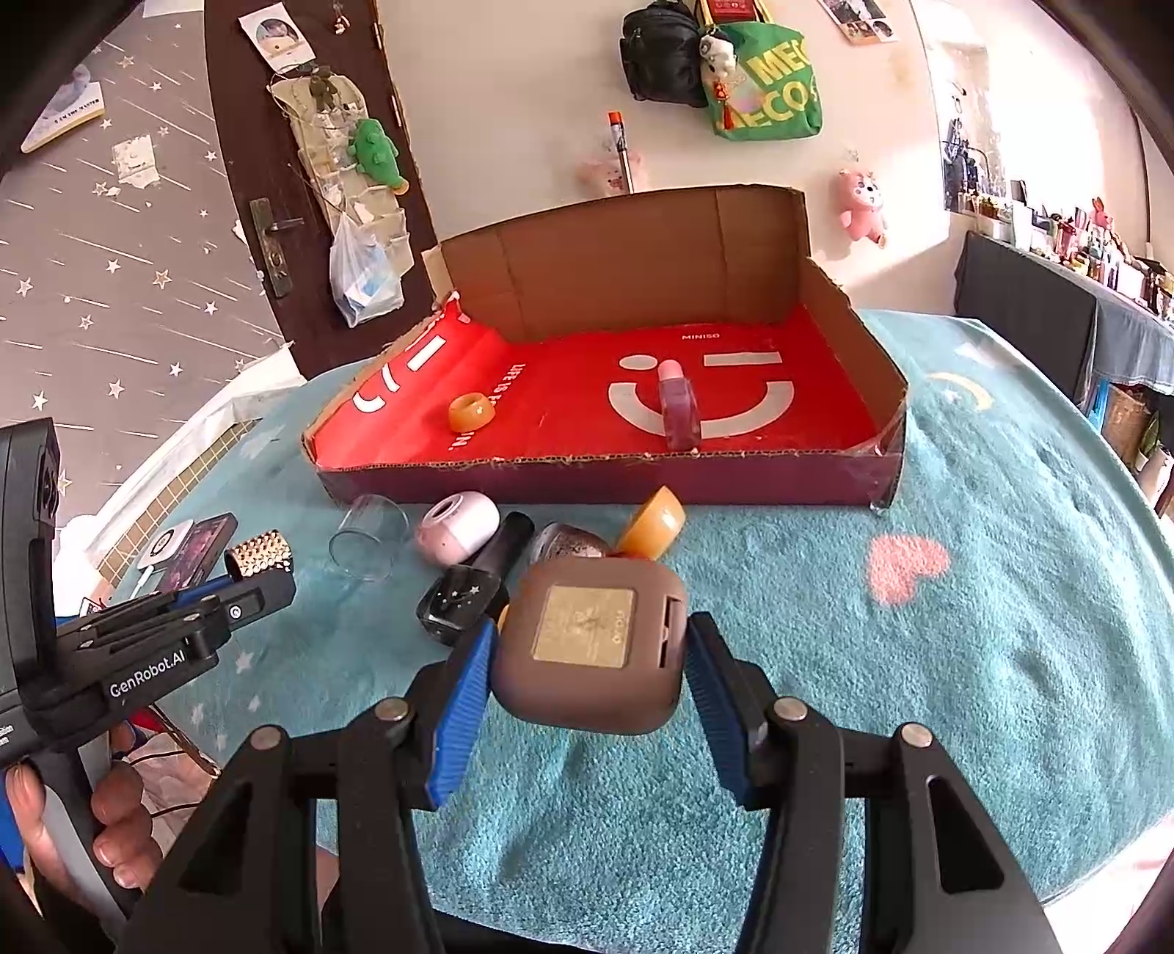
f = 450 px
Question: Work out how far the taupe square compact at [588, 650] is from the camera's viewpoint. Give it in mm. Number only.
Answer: 106

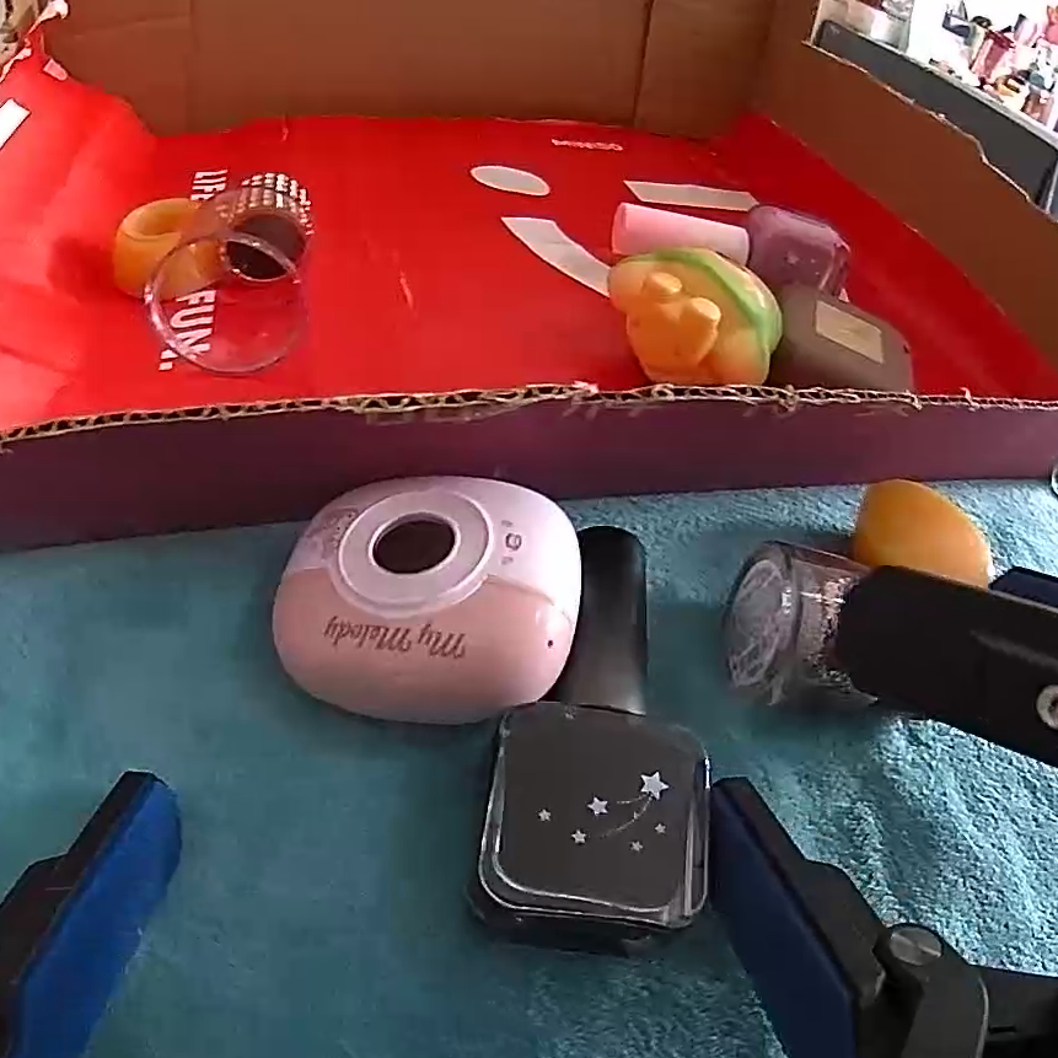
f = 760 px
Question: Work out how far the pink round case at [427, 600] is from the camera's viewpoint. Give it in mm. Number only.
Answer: 116

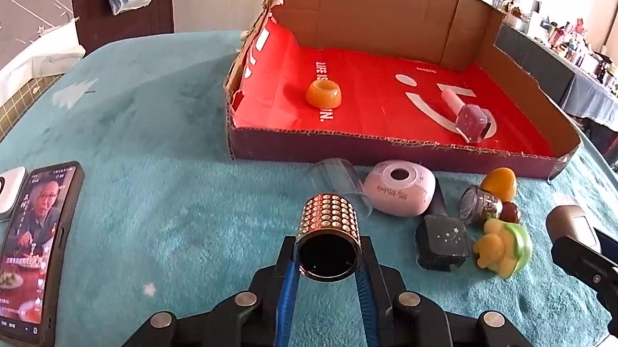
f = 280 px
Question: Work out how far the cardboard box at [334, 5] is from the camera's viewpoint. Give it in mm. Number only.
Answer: 356

